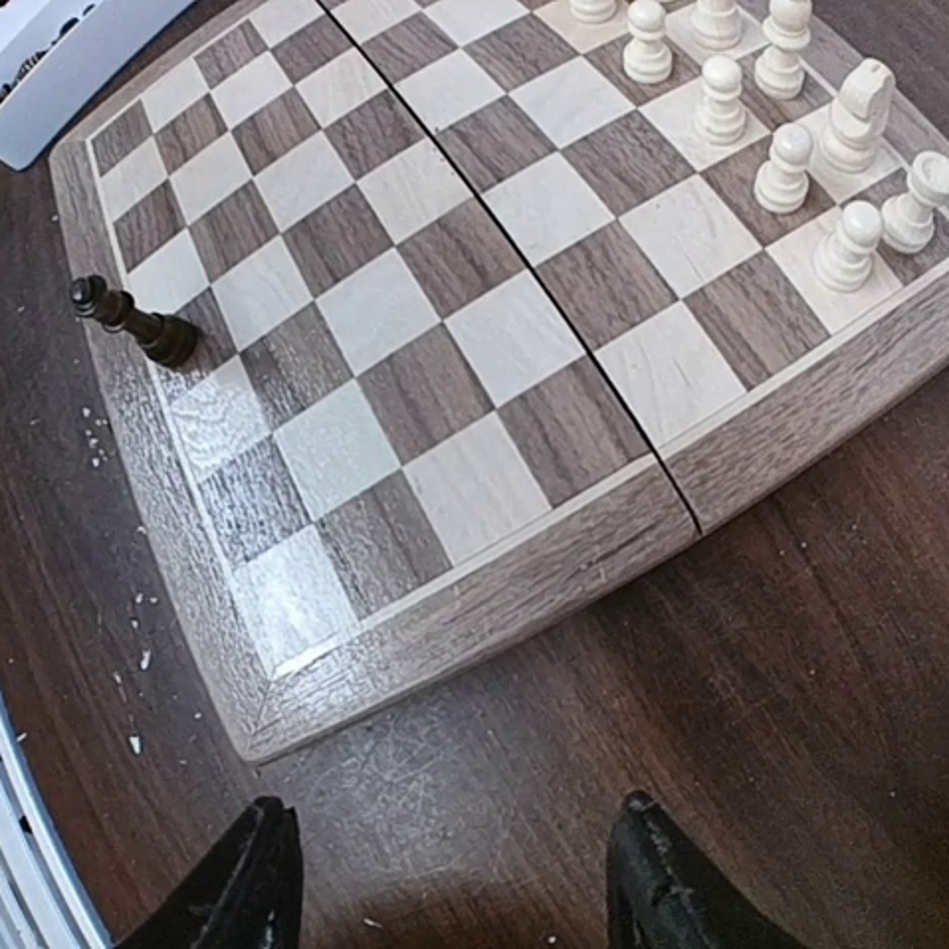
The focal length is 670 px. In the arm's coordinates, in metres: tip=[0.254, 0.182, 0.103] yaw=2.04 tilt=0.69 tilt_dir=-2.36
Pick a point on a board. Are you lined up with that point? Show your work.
Board: pixel (452, 296)
Where the gripper would land if lowered straight down: (532, 735)
Gap right in the picture ≈ -0.014 m
Gap up in the picture ≈ 0.124 m
Picture right, in the arm's axes = (cos(yaw), sin(yaw)) = (cos(2.04), sin(2.04)) = (-0.452, 0.892)
Picture up, in the arm's axes = (-sin(yaw), cos(yaw)) = (-0.892, -0.452)
Move = gap right × picture right + gap up × picture up = -0.014 × (-0.452, 0.892) + 0.124 × (-0.892, -0.452) = (-0.104, -0.069) m
Target = tip + move = (0.254, 0.182) + (-0.104, -0.069) = (0.150, 0.113) m
Distance to move = √((-0.104)² + (-0.069)²) = 0.125 m
Lined up (within 0.02 m)? 0.125 ≥ 0.02, so no
